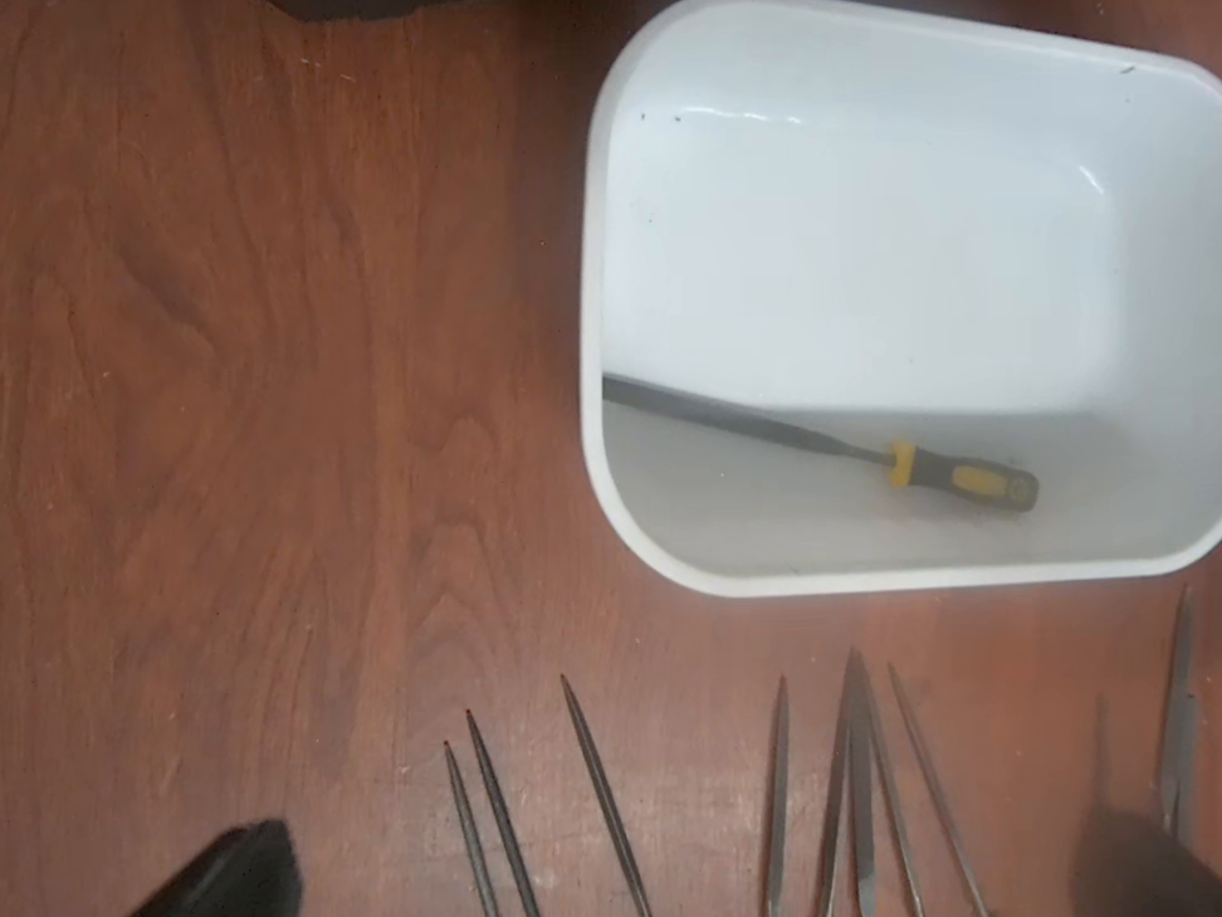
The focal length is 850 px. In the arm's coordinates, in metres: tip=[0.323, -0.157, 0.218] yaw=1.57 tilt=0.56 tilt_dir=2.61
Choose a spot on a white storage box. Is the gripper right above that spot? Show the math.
White storage box: at (924, 228)
Going straight down, the gripper lands at: (513, 525)
Offset right in the picture ≈ 0.157 m
Offset up in the picture ≈ 0.102 m
Picture right, in the arm's axes = (cos(yaw), sin(yaw)) = (cos(1.57), sin(1.57)) = (0.001, 1.000)
Picture up, in the arm's axes = (-sin(yaw), cos(yaw)) = (-1.000, 0.001)
Move = offset right × picture right + offset up × picture up = 0.157 × (0.001, 1.000) + 0.102 × (-1.000, 0.001) = (-0.102, 0.157) m
Goal = tip + move = (0.323, -0.157) + (-0.102, 0.157) = (0.221, 0.000) m
Length of the move = √((-0.102)² + 0.157²) = 0.187 m
Lined up (within 0.02 m)? 0.187 ≥ 0.02, so no
